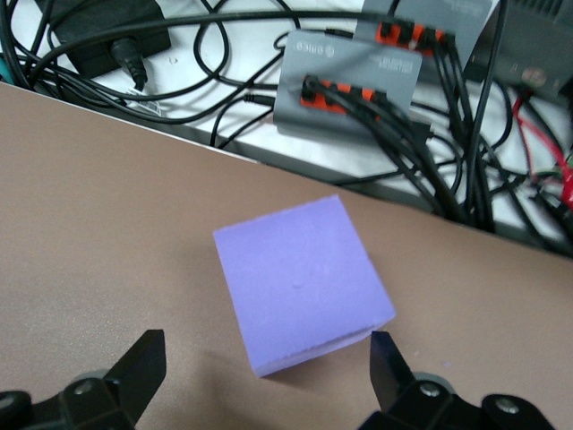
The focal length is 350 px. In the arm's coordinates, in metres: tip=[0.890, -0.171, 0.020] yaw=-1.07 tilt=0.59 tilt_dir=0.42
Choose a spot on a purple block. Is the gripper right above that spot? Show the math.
Purple block: at (309, 296)
Spot straight below the gripper: (267, 350)
Gap right in the image: about 0.017 m
Gap up in the image: about 0.015 m
Image right, in the arm's axes = (cos(yaw), sin(yaw)) = (cos(-1.07), sin(-1.07)) = (0.480, -0.877)
Image up, in the arm's axes = (-sin(yaw), cos(yaw)) = (0.877, 0.480)
Move = gap right * image right + gap up * image up = 0.017 * (0.480, -0.877) + 0.015 * (0.877, 0.480) = (0.021, -0.008) m
Goal = tip + move = (0.890, -0.171) + (0.021, -0.008) = (0.911, -0.179) m
Distance to move = sqrt(0.021^2 + (-0.008)^2) = 0.022 m
Lined up (within 0.02 m)? 0.022 >= 0.02, so no
